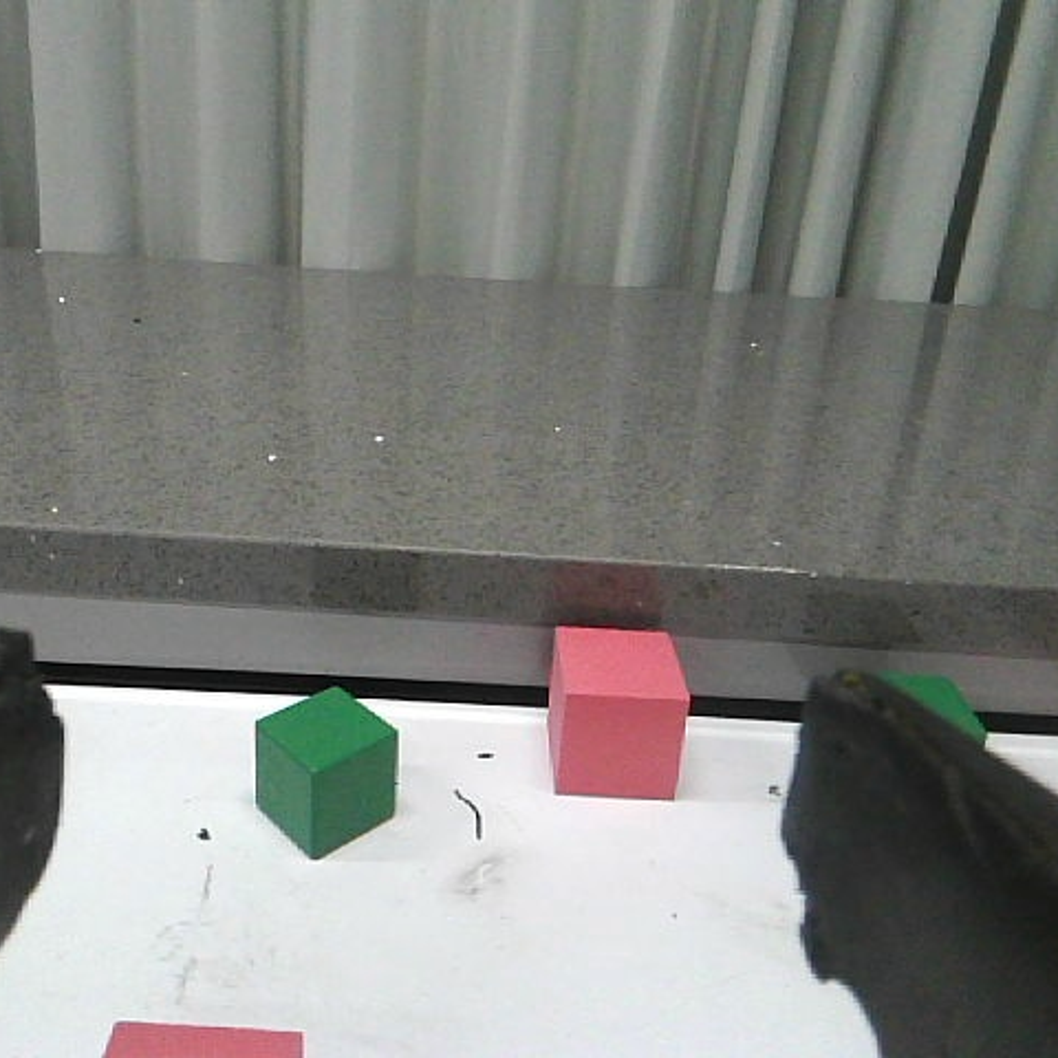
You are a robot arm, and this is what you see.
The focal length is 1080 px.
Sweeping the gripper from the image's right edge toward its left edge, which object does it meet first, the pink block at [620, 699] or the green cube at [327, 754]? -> The pink block
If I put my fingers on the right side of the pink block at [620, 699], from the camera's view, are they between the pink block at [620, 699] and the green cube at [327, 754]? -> No
